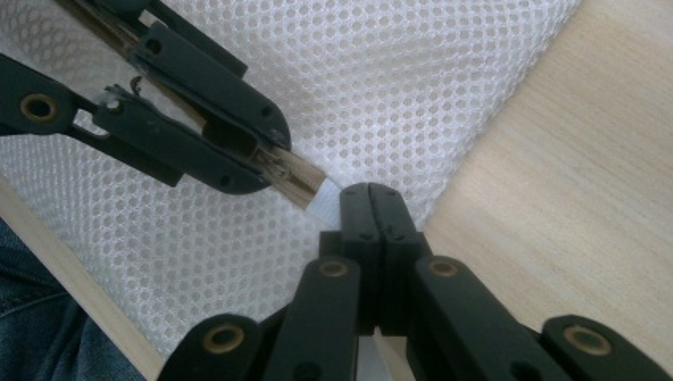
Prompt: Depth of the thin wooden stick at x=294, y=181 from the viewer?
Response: 0.108m.

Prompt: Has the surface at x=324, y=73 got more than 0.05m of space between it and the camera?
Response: Yes.

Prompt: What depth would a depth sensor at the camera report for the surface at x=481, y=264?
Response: 0.107m.

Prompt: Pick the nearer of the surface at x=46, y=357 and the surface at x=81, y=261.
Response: The surface at x=81, y=261.

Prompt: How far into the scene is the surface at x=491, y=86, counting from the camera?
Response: 0.107m.

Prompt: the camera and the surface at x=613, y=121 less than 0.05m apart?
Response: No.

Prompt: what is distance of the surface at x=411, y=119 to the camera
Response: 0.108m.

